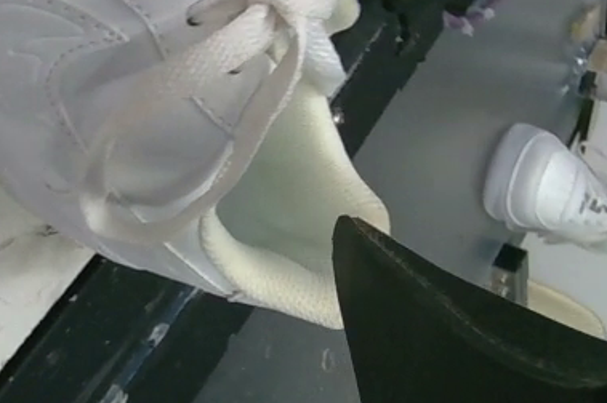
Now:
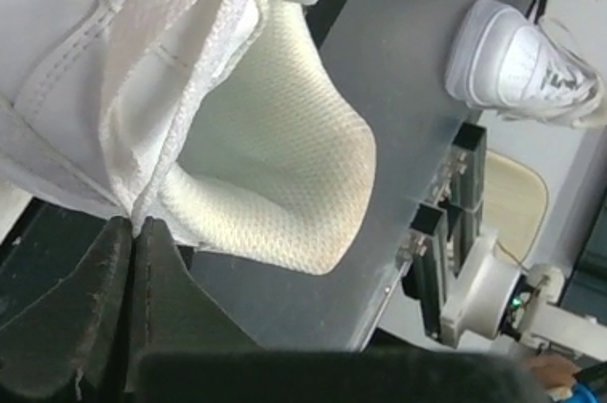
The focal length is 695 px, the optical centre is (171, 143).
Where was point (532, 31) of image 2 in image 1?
[568, 155]
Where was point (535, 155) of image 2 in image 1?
[588, 293]
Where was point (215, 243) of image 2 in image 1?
[246, 291]
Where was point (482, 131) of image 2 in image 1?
[524, 254]
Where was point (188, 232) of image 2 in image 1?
[223, 279]
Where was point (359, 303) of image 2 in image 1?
out of view
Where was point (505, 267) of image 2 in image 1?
hidden
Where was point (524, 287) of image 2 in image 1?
out of view
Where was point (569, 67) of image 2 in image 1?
out of view
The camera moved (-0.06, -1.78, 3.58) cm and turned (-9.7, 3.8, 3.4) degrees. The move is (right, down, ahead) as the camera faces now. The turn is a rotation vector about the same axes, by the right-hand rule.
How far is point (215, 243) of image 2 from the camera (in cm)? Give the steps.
Match in image 1: (246, 291)
Lens distortion: small
Without the rotation = (246, 291) rotated by (9.7, -3.8, -3.4) degrees = (203, 168)
Disparity in y = 168 - 243 = -75 px
Pixels from centre = 168 - 143 = 25 px
Depth = (focal length × move down - pixels from centre × move ahead) / disparity = (695 × (-1.78) - 25 × 3.58) / (-75) = (-1237.1 - 89.5) / (-75) = -1326.6 / (-75) = 17.7 cm
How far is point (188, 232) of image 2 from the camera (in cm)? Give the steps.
Match in image 1: (223, 279)
Lens distortion: small
Without the rotation = (223, 279) rotated by (9.7, -3.8, -3.4) degrees = (181, 158)
Disparity in y = 158 - 232 = -74 px
Pixels from centre = 158 - 143 = 15 px
Depth = (focal length × move down - pixels from centre × move ahead) / disparity = (695 × (-1.78) - 15 × 3.58) / (-74) = (-1237.1 - 53.7) / (-74) = -1290.8 / (-74) = 17.4 cm
